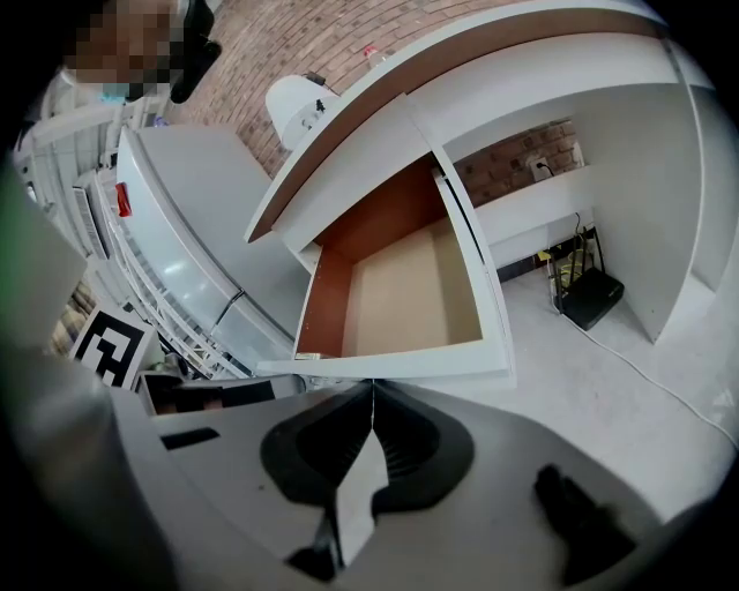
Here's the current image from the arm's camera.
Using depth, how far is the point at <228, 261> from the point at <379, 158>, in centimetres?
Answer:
51.9
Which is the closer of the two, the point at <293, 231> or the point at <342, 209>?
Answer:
point at <342, 209>
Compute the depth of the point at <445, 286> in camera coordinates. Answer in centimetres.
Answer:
25.0
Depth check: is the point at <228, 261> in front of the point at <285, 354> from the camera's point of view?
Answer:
yes
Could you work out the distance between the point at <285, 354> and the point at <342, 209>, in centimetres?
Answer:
49.4
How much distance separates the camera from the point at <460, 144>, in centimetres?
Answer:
42.8
